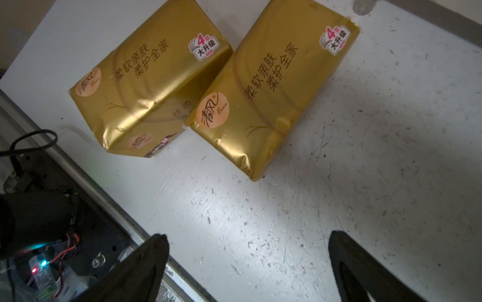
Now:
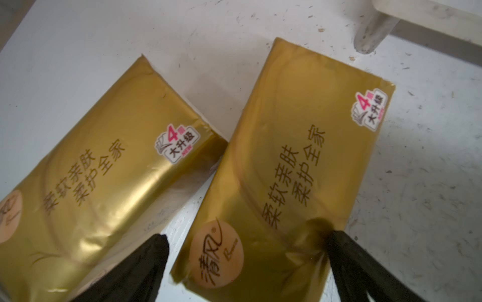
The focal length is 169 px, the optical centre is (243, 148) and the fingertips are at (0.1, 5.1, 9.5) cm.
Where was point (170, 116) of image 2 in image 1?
[200, 28]
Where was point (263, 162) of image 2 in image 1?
[252, 61]
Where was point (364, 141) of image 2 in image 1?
[324, 60]
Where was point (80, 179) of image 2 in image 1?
[139, 61]
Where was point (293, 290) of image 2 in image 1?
[256, 139]
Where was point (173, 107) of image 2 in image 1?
[203, 23]
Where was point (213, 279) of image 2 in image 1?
[208, 123]
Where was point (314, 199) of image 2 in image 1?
[279, 88]
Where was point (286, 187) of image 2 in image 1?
[263, 78]
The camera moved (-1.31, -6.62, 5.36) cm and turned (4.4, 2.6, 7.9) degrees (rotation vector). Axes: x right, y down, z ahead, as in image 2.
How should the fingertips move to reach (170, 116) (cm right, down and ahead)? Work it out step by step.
Match in image 1: (200, 28)
Lens distortion: small, but non-square pixels can throw off triangulation
Estimated depth ≈ 11.1 cm
Right of the camera ≈ -4.8 cm
Down from the camera ≈ -1.9 cm
From the fingertips = (right, down, depth) − fingertips = (-4.8, -1.9, 11.1) − (0.1, 5.1, 9.5) = (-4.9, -7.0, 1.6) cm
Between the fingers? no
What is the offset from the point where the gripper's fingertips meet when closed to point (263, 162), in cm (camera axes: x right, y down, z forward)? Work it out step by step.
Match in image 1: (252, 61)
Lens distortion: small, but non-square pixels can throw off triangulation
Estimated depth ≈ 10.0 cm
Right of the camera = (x − centre x) × depth ÷ focal length = (263 − 243) × 10.0 ÷ 169 = 1.2 cm
Down from the camera = (y − centre y) × depth ÷ focal length = (162 − 148) × 10.0 ÷ 169 = 0.8 cm
From the fingertips = (right, down, depth) − fingertips = (1.2, 0.8, 10.0) − (0.1, 5.1, 9.5) = (1.1, -4.3, 0.5) cm
Between the fingers? no
